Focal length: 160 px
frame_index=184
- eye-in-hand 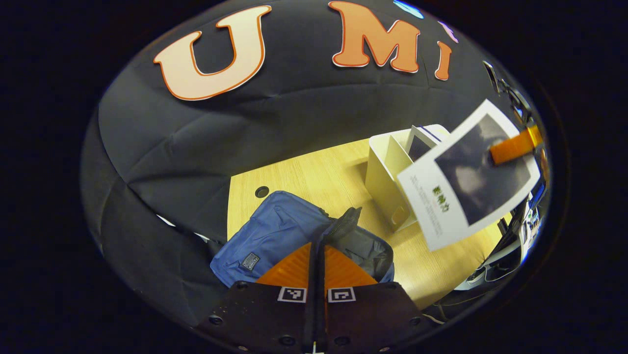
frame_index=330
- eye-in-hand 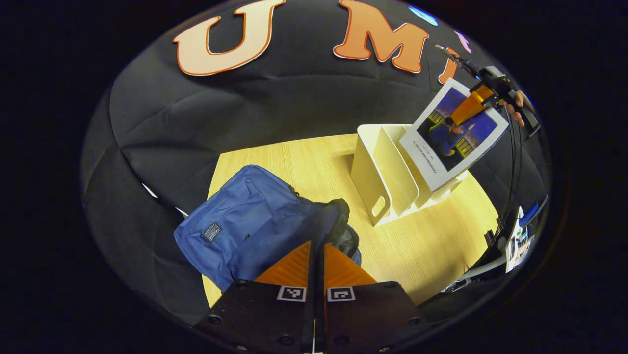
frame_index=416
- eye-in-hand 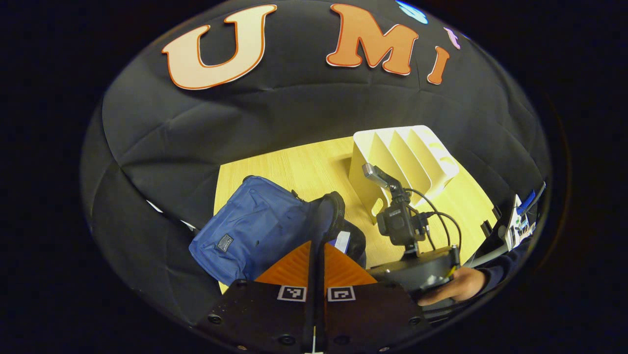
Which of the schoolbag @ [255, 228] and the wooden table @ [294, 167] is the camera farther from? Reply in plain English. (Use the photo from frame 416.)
Depth comparison of the schoolbag @ [255, 228] and the wooden table @ [294, 167]: the farther is the wooden table.
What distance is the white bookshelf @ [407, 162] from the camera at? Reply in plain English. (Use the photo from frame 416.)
The camera sees the white bookshelf @ [407, 162] at a depth of 44.6 cm.
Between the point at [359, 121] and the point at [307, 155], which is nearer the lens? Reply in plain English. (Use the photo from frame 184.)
Between the point at [307, 155] and the point at [359, 121], the one that comes first in depth is the point at [359, 121].
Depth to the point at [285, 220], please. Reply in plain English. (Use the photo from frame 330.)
The point at [285, 220] sits 31.4 cm from the camera.
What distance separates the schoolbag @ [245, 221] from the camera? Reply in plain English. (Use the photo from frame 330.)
The depth of the schoolbag @ [245, 221] is 30.1 cm.
